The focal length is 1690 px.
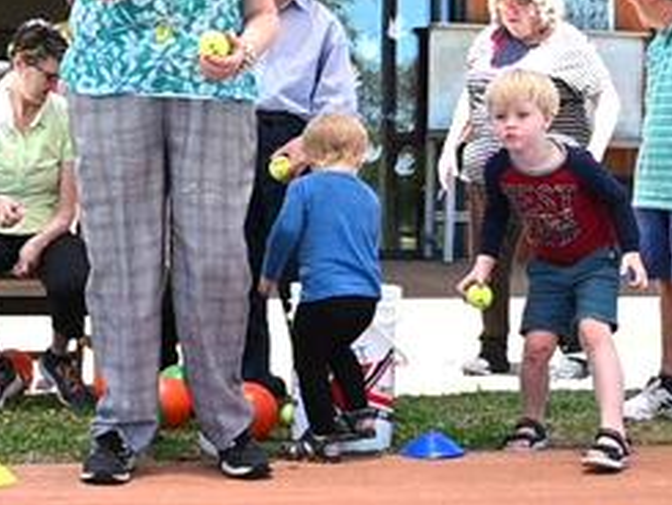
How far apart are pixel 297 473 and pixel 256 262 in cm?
110

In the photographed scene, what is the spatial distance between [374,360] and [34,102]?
1.55 m

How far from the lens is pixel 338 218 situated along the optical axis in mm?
5220

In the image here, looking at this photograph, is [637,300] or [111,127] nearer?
[111,127]

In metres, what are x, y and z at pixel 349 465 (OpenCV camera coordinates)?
(0.04, 0.65, 5.19)

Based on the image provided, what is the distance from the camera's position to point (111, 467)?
474 centimetres

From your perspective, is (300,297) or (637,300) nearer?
(300,297)

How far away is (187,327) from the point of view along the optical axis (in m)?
4.90

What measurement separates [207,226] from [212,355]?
0.38 meters

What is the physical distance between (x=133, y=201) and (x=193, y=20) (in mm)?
542

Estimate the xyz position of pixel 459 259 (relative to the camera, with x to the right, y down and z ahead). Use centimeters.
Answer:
(95, 5, 1337)

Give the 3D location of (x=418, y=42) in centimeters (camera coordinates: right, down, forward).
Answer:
(63, -163, 1325)

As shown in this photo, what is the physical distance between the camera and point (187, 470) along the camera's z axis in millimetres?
5000

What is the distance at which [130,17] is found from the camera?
4716 mm

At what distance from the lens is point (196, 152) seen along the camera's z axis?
15.7 feet

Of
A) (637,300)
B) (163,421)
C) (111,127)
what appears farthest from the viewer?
(637,300)

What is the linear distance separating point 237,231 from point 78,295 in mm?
1080

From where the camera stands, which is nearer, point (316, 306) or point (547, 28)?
point (316, 306)

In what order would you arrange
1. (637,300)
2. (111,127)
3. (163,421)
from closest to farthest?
(111,127) < (163,421) < (637,300)

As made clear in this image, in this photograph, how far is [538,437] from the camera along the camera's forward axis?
554cm

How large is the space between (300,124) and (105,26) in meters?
1.31

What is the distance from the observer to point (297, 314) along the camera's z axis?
5221 mm

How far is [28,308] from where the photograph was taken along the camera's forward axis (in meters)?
6.00
